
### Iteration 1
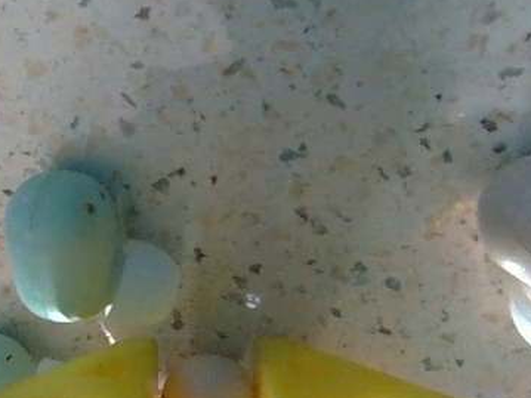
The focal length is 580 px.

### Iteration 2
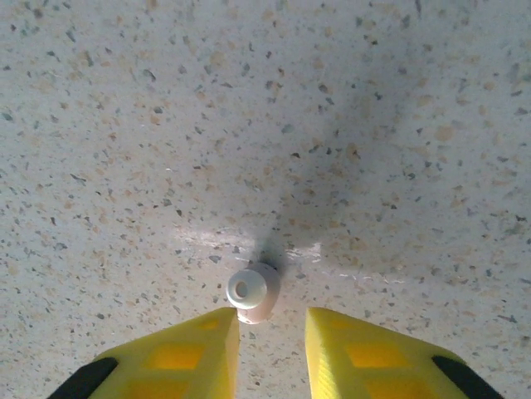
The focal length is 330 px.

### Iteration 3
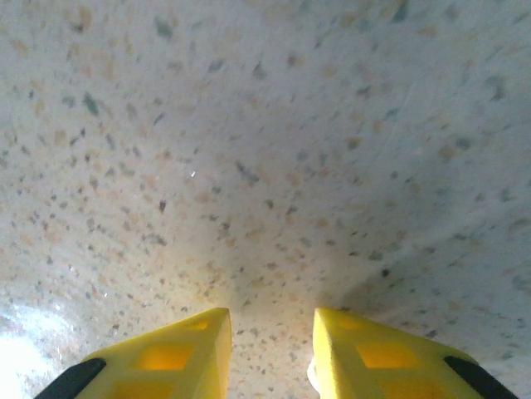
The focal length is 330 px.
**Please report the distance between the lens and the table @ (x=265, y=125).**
70 mm

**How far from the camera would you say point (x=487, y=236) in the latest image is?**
71 mm

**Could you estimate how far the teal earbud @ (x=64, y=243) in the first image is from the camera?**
73 mm

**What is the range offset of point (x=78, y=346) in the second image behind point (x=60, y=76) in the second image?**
52 mm

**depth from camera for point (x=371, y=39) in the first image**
71 mm

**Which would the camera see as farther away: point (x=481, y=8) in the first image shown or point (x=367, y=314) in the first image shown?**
Point (x=367, y=314) in the first image shown

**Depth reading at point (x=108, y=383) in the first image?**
74 mm

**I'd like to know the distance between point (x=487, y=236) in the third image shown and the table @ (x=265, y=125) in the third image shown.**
54 mm

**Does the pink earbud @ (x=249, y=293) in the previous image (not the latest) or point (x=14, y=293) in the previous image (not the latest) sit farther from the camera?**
Point (x=14, y=293) in the previous image (not the latest)

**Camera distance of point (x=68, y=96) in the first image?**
76 mm

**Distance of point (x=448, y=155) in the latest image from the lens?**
64 mm

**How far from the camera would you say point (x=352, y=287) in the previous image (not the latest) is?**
109 mm

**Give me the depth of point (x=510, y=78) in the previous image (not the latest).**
78 mm

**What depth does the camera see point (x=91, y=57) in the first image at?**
74 mm

